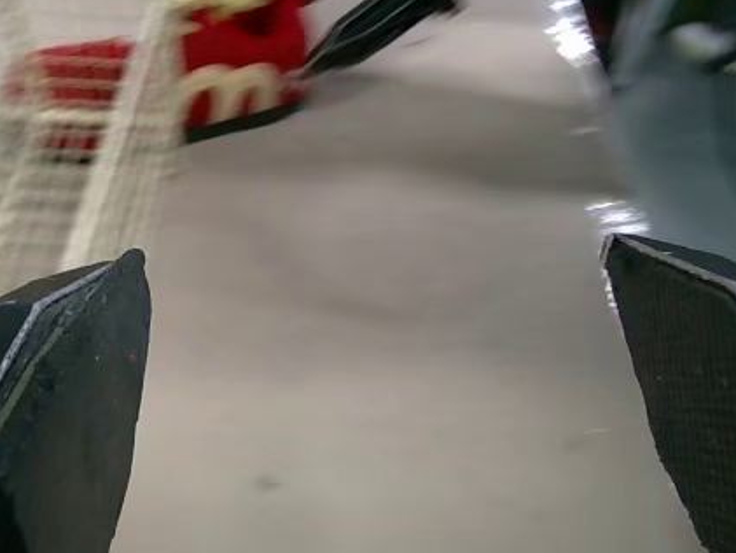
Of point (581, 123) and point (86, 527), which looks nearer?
point (86, 527)

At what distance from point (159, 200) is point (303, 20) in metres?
0.119

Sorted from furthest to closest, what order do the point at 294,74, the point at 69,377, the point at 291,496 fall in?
the point at 294,74, the point at 291,496, the point at 69,377

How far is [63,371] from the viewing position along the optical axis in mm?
67

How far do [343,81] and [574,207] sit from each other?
0.148 meters

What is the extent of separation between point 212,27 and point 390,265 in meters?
0.144

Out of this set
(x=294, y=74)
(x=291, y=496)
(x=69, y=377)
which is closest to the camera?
(x=69, y=377)

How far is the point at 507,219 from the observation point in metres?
0.346

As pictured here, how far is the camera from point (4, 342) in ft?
0.213

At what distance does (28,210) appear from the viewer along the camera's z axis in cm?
31.3

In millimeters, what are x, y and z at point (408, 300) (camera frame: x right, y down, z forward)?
(18, 10, 311)

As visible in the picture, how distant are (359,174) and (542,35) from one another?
18.0cm

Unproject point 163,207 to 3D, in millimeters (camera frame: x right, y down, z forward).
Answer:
(-100, -34, 329)

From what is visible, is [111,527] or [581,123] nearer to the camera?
[111,527]

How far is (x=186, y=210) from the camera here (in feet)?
1.081

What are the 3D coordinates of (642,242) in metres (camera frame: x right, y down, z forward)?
(0.037, -0.005, 0.096)

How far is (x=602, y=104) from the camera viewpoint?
410 mm

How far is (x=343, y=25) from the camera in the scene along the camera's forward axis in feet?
1.131

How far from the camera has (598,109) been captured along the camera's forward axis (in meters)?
0.408

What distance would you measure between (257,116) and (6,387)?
1.053ft

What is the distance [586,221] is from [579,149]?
0.054m

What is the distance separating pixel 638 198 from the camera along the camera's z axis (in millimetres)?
368

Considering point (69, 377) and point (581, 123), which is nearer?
point (69, 377)
